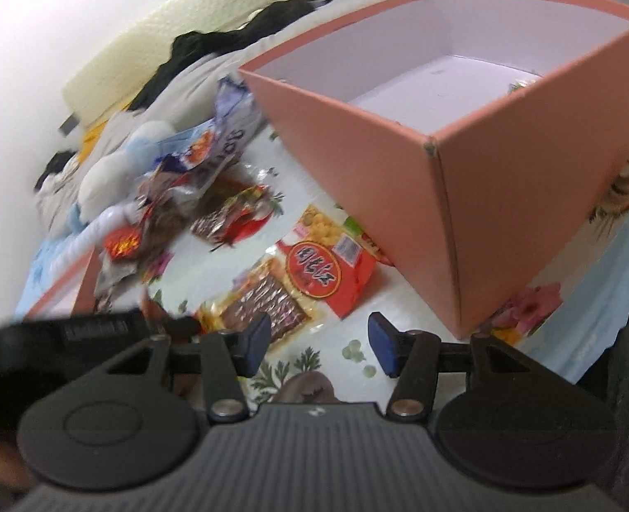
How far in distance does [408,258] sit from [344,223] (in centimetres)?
10.4

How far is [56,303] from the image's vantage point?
43.2 centimetres

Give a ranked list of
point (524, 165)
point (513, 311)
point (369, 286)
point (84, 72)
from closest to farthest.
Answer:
point (524, 165), point (513, 311), point (369, 286), point (84, 72)

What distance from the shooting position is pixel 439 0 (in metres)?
0.287

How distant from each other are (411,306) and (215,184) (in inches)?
11.50

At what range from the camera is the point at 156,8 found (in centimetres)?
123.1

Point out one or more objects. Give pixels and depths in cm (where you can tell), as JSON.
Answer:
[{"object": "pink box", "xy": [499, 205], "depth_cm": 8.7}, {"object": "white wall", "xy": [45, 52]}]

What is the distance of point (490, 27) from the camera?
0.831ft

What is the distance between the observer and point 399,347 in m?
0.096

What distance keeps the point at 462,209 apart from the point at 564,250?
0.135 meters

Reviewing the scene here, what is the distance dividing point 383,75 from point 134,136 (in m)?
0.453

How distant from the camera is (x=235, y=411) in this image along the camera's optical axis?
0.056 metres

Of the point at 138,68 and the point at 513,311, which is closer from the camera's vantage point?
the point at 513,311

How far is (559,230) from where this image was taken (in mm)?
127

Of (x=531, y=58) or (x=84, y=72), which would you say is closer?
(x=531, y=58)

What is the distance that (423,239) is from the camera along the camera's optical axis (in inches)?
4.13

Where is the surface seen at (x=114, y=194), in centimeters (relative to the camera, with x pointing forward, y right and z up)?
(41.4, -32.4, 9.6)

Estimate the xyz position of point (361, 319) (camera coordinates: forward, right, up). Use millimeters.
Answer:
(186, 29, -39)
